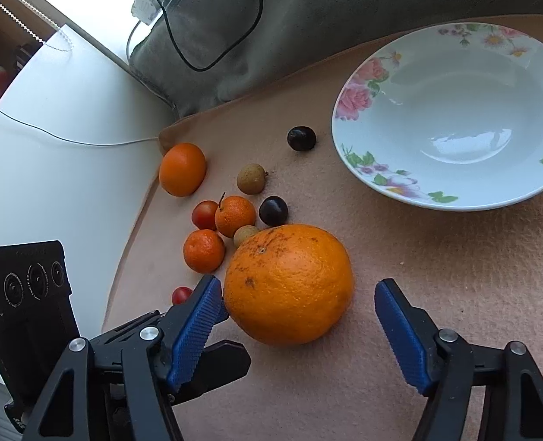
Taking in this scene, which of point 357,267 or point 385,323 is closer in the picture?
point 385,323

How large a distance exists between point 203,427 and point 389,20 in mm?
400

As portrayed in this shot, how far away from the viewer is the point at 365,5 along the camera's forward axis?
7.01 inches

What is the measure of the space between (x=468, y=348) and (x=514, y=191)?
7.3 cm

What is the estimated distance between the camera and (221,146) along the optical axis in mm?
358

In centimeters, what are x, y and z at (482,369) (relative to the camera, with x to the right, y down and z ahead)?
(6.2, 4.7, 5.2)

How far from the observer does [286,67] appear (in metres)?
0.28

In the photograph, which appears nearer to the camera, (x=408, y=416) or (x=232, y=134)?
(x=408, y=416)

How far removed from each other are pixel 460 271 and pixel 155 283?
0.32 metres

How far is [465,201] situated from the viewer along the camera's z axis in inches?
3.75

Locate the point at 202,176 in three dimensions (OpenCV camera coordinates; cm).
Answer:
(-9.4, -5.9, 34.6)

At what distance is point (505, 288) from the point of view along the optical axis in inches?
3.38

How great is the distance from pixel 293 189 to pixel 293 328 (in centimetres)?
13.1

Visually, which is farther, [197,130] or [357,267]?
[197,130]

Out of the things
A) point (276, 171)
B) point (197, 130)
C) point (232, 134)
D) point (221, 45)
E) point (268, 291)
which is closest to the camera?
point (268, 291)

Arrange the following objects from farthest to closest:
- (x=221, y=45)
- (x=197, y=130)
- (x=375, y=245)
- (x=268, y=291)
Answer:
(x=197, y=130)
(x=221, y=45)
(x=375, y=245)
(x=268, y=291)

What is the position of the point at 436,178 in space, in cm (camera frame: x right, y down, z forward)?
(8.9, -2.3, 12.4)

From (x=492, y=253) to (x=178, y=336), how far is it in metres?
0.14

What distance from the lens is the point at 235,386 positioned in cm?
16.1

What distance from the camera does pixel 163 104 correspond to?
47.7 cm

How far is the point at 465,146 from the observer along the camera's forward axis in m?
0.13

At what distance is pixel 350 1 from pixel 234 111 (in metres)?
0.25

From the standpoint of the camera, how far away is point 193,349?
83 millimetres
